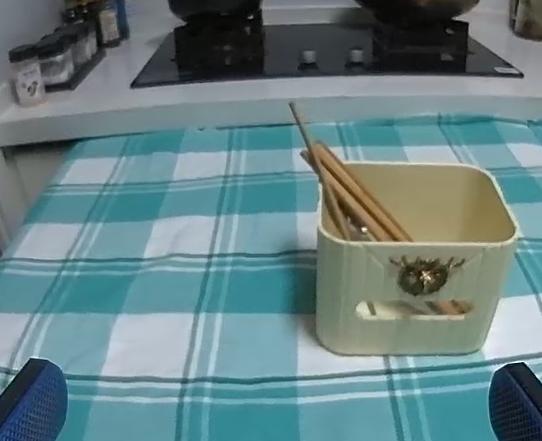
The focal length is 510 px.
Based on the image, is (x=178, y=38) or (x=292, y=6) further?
(x=292, y=6)

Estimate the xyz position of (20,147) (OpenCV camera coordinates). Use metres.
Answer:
(-0.457, -0.133, 0.839)

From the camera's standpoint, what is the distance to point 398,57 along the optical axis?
3.120 feet

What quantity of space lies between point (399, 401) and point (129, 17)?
3.971ft

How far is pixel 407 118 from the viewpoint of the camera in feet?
2.650

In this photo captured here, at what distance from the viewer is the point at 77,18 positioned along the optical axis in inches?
42.27

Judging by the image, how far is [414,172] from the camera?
0.459m

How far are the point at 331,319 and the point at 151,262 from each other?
0.231 meters

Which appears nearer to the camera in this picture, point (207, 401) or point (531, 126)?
point (207, 401)

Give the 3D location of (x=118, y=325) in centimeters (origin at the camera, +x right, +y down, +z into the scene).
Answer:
(-14.7, 10.1, 46.7)

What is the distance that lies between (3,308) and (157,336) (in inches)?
7.31

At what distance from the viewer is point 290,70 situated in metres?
0.894

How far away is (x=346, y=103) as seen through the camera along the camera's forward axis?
795 mm

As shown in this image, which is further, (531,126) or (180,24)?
(180,24)

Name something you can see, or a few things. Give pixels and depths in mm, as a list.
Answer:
- cream utensil box [414, 280]: 371 mm

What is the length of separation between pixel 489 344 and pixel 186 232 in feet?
1.171

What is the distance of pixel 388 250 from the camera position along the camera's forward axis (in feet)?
1.181

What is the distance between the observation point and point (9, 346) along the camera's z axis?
0.442 m
